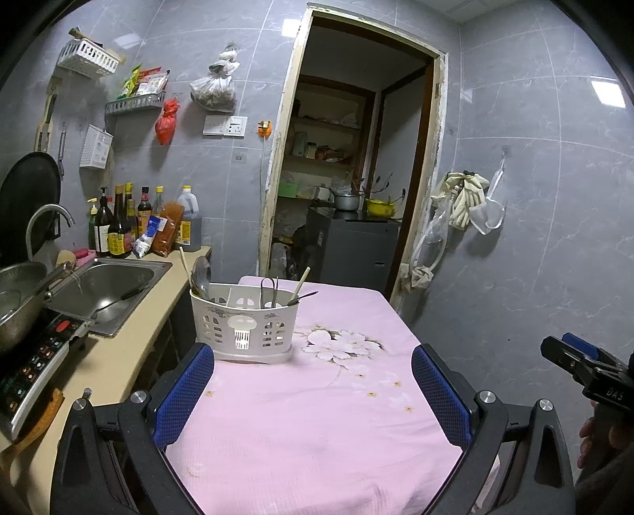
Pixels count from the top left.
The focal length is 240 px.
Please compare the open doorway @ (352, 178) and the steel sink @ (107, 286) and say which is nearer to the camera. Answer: steel sink
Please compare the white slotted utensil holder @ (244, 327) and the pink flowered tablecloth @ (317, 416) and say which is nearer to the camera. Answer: pink flowered tablecloth
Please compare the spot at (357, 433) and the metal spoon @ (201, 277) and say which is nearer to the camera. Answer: spot at (357, 433)
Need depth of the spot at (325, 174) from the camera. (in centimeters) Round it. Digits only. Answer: 219
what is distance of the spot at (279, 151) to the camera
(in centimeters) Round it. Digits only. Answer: 87
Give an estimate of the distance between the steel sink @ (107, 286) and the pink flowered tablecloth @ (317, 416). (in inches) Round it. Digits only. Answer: 33
